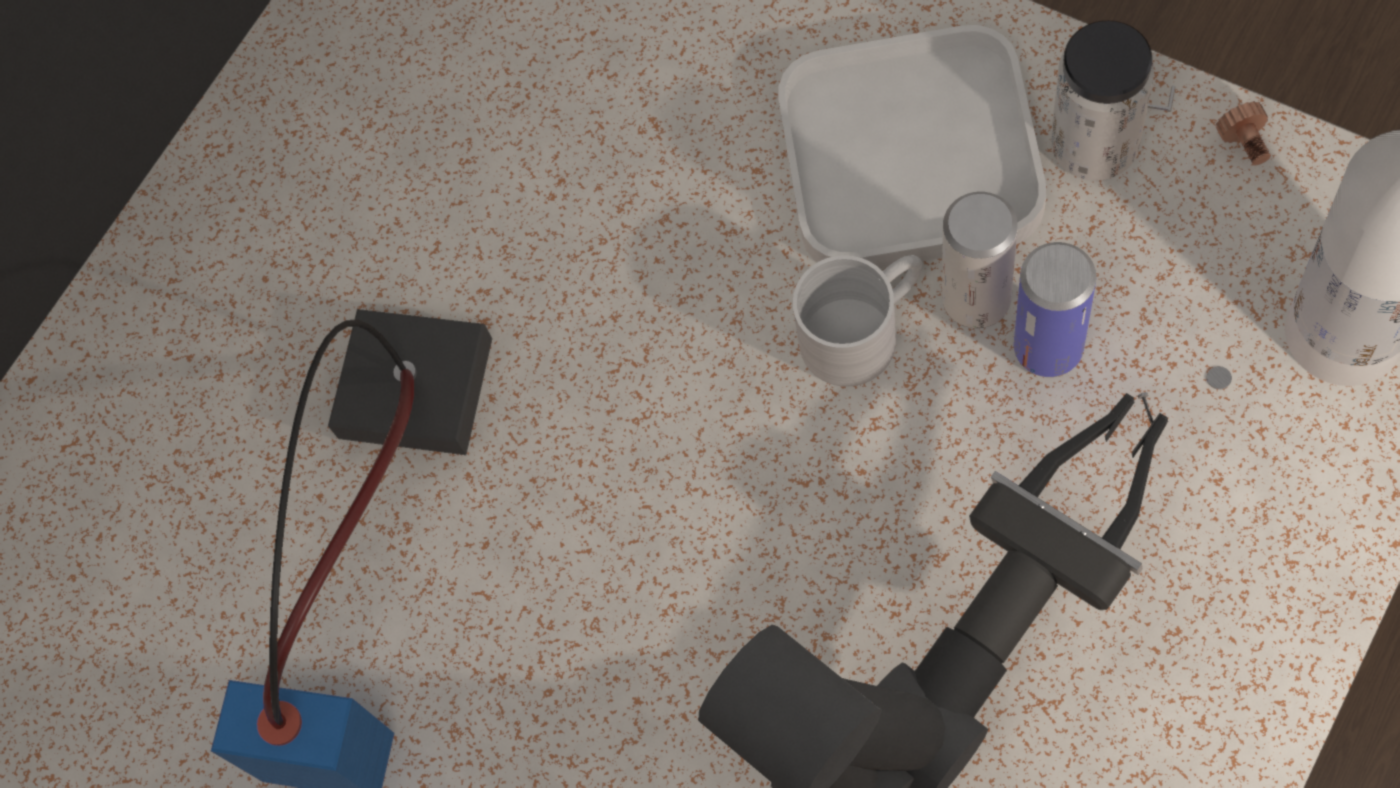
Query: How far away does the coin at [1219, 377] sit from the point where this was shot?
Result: 1.49 meters.
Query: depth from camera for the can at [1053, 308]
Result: 1.39 meters.
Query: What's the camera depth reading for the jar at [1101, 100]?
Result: 1.45 meters.
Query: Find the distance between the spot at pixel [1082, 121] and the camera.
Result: 1.48 meters.
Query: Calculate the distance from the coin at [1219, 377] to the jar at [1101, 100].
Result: 0.23 meters.
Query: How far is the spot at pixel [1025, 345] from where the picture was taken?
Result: 1.47 meters.
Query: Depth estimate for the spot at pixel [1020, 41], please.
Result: 1.62 meters.
